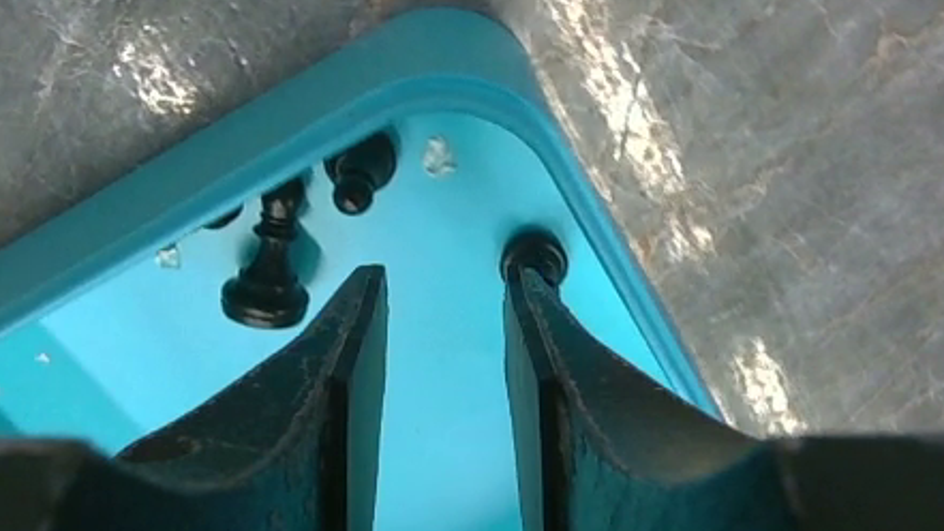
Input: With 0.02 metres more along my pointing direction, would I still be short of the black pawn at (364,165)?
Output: yes
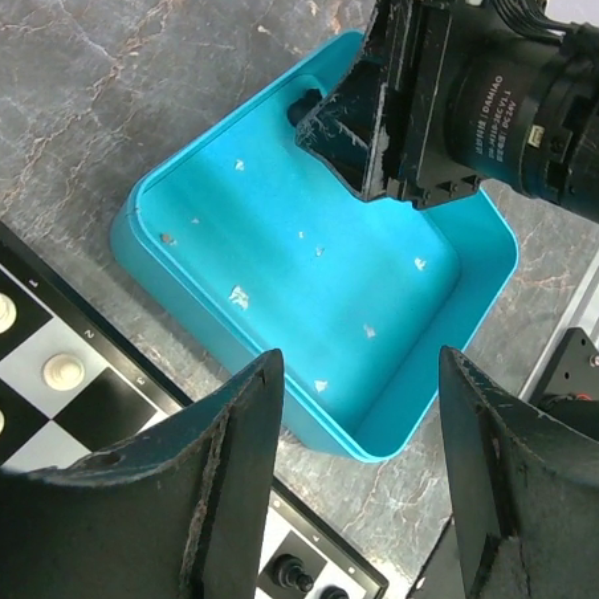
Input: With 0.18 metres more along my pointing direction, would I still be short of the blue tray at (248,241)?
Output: no
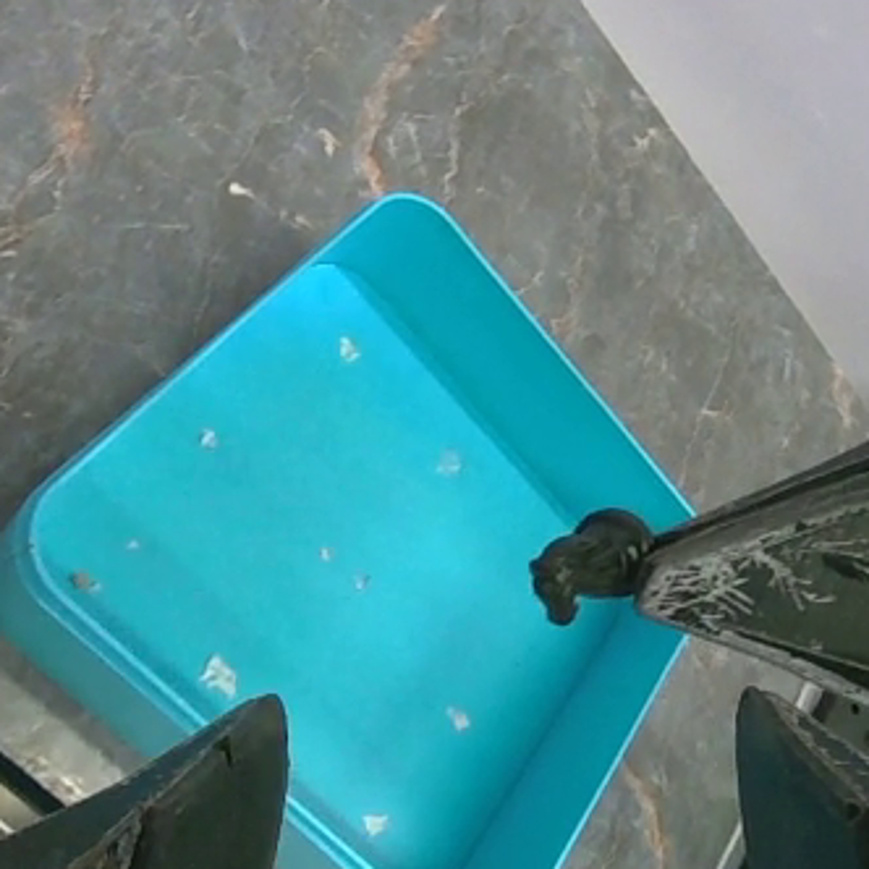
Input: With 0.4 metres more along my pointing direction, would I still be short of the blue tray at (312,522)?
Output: no
